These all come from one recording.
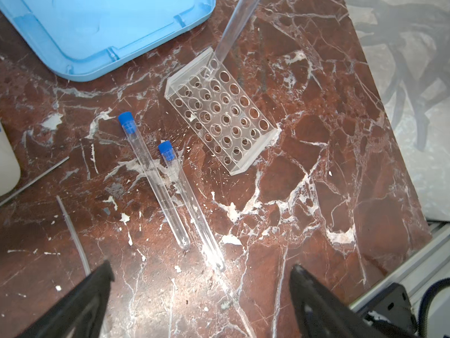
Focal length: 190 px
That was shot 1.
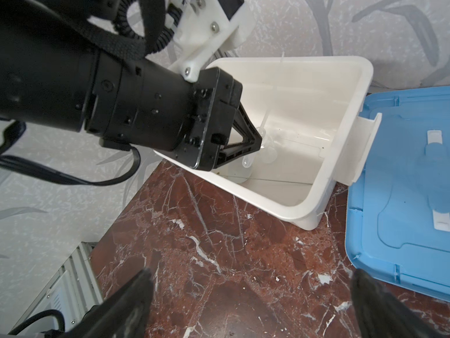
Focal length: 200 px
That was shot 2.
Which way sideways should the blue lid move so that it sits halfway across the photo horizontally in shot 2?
Left
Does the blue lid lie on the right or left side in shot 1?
Left
